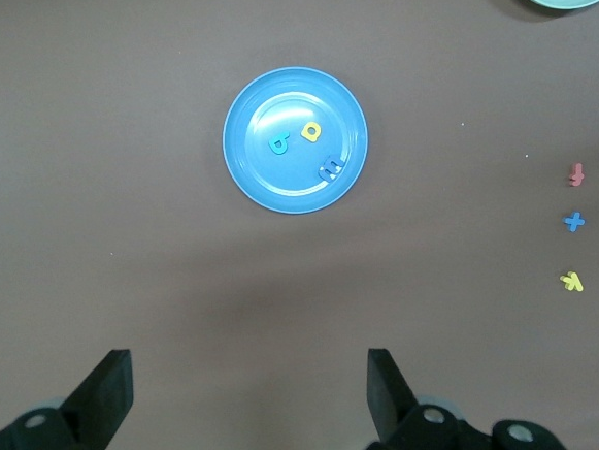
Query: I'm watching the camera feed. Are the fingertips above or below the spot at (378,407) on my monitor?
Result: above
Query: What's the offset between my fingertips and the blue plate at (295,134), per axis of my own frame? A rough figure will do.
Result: right by 4 cm / up by 13 cm / forward by 41 cm
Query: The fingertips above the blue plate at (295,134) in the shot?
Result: no
